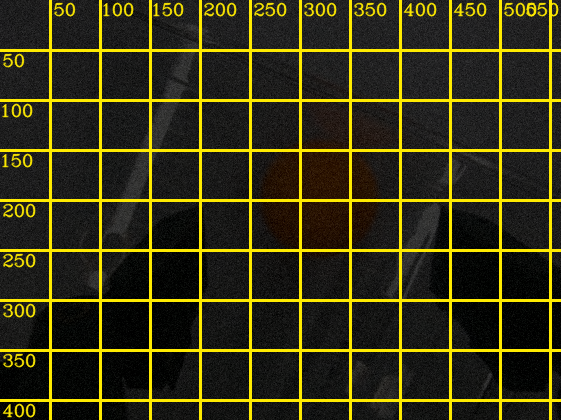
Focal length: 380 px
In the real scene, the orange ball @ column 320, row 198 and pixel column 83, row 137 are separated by 0.110 m, point to point.
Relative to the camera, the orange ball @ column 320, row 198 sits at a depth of 0.121 m.
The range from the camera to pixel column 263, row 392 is 0.174 m.
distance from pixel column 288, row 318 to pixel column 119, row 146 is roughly 0.105 m
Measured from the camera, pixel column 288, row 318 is 0.170 m away.
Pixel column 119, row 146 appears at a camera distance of 0.164 m.
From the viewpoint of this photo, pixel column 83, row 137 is 0.164 m away.
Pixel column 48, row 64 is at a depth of 0.162 m.
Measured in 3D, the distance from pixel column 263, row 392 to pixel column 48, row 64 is 0.172 m.
